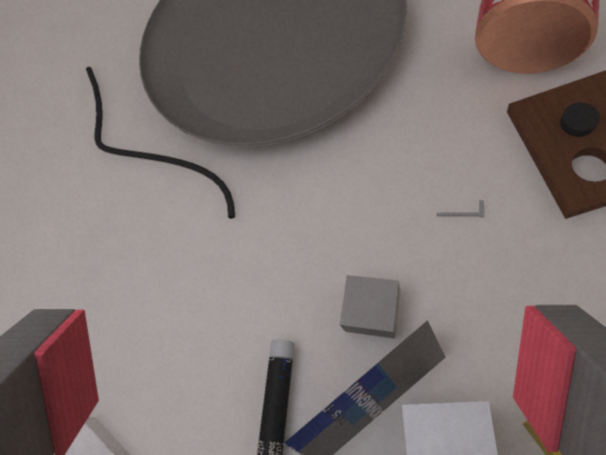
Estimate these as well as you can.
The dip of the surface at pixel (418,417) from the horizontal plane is 0°.
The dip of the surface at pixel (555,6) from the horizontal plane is 88°.
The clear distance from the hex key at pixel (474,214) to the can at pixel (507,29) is 5in.
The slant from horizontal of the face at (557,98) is 0°.
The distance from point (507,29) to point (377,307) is 9in.
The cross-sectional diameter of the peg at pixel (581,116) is 1in.
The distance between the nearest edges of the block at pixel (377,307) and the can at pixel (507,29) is 8in.
